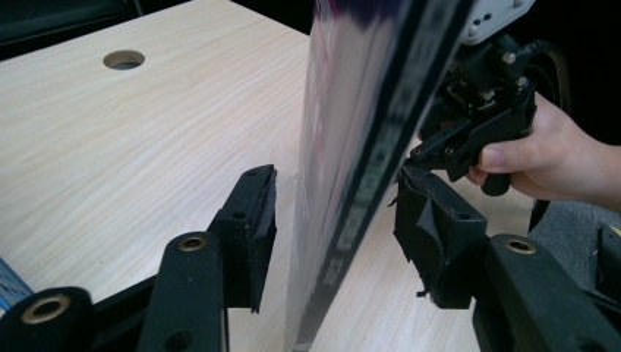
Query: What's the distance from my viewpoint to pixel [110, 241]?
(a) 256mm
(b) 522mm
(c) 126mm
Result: a
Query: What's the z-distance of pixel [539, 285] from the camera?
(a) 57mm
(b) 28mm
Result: a
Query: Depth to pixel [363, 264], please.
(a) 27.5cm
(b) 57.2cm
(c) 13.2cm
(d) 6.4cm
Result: a
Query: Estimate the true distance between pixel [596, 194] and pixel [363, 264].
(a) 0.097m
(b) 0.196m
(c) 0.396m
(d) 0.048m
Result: b
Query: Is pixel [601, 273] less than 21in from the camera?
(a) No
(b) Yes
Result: a
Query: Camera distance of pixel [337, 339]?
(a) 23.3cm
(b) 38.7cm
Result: a
